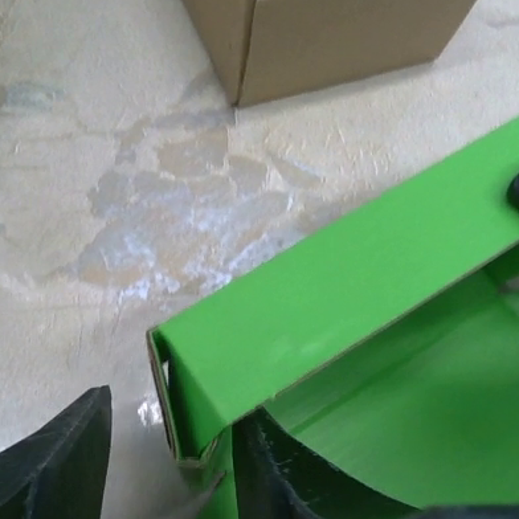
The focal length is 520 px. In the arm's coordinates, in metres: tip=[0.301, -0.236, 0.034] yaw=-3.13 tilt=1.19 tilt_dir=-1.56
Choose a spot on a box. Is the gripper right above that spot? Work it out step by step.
Box: at (274, 48)
Where the gripper would land: (170, 403)
Offset right in the image ≈ 0.034 m
Offset up in the image ≈ 0.121 m
Image right, in the arm's axes = (cos(yaw), sin(yaw)) = (cos(-3.13), sin(-3.13)) = (-1.000, -0.012)
Image up, in the arm's axes = (-sin(yaw), cos(yaw)) = (0.012, -1.000)
Move = offset right * image right + offset up * image up = 0.034 * (-1.000, -0.012) + 0.121 * (0.012, -1.000) = (-0.033, -0.121) m
Target = tip + move = (0.301, -0.236) + (-0.033, -0.121) = (0.268, -0.357) m
Distance to move = sqrt((-0.033)^2 + (-0.121)^2) = 0.125 m
Lined up (within 0.02 m)? 0.125 >= 0.02, so no
